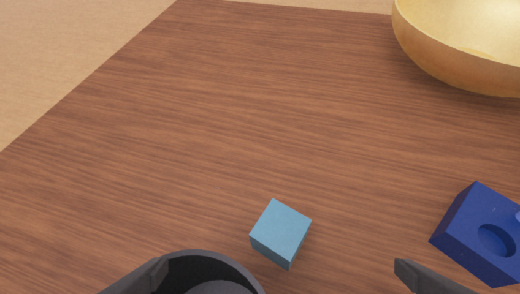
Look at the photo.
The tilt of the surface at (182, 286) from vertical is 0 degrees.
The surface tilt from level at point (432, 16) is 41 degrees.
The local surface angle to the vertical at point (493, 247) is 90 degrees.
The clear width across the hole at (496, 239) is 0.9 inches.
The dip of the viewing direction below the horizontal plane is 53 degrees.
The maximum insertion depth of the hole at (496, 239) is 0.4 inches.
